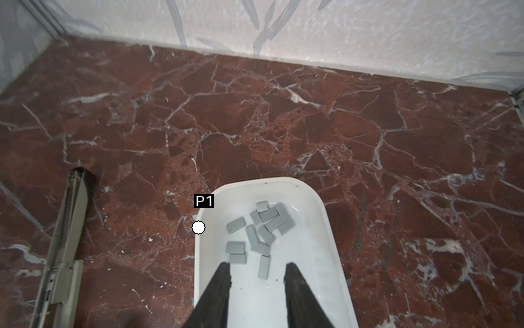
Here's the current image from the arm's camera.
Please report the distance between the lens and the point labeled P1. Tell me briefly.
The depth is 22.8 cm.
